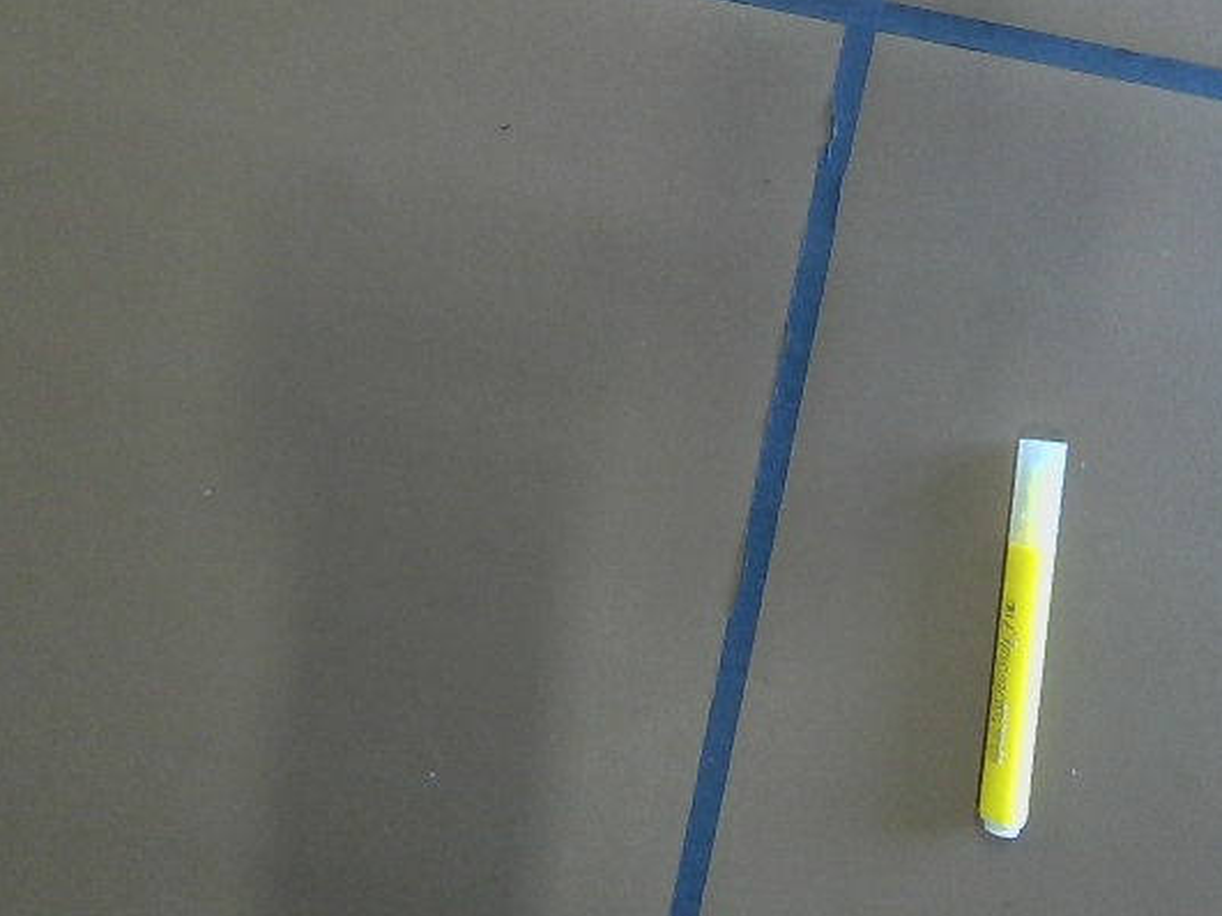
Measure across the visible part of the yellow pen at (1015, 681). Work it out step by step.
Physical size ≈ 13.3 cm
Endpoints: (999, 836), (1042, 440)
Apparent size = sqrt((1042 - 999)^2 + (836 - 440)^2) = 398 px
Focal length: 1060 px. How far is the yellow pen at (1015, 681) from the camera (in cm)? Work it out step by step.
Distance from the camera = focal length * physical size / apparent size = 1060 * 13.3 / 398 = 35.4 cm
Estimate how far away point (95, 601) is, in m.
0.356
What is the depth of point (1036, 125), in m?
0.354
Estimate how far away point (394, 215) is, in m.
0.352
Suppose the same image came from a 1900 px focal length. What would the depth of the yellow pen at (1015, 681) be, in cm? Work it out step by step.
Distance from the camera = focal length * physical size / apparent size = 1900 * 13.3 / 398 = 63.5 cm
